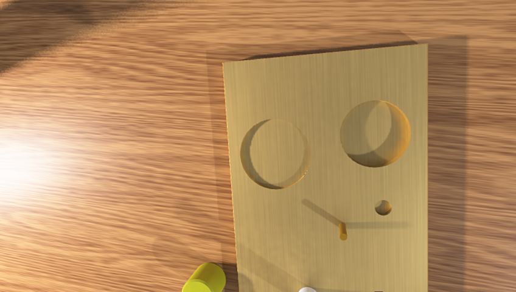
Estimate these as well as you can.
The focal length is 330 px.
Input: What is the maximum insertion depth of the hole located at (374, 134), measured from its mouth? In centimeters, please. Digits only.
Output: 1
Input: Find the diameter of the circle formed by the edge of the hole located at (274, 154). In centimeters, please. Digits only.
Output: 5
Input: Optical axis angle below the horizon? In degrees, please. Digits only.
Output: 76
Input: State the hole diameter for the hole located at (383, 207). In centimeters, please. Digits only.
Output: 1
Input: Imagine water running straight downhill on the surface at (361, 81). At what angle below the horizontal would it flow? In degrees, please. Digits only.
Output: 0
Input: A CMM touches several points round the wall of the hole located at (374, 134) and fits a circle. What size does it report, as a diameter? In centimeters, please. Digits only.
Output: 5
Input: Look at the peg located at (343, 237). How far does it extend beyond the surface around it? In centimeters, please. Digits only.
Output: 2
